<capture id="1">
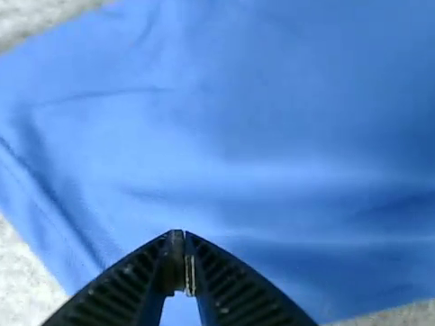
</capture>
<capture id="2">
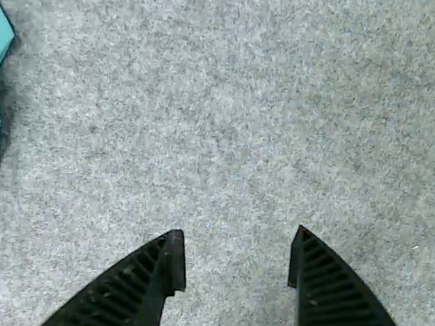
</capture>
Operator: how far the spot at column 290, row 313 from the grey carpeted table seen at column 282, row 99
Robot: 136 mm
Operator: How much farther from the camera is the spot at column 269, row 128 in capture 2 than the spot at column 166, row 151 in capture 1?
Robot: 85 mm
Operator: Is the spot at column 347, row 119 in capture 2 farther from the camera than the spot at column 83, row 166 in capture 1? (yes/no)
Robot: yes
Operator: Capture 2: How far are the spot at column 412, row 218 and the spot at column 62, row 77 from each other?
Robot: 222 mm
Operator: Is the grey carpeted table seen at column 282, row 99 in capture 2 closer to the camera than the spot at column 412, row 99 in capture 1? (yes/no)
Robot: no
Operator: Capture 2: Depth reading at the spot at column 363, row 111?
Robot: 240 mm
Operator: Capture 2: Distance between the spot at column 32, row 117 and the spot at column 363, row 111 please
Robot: 186 mm
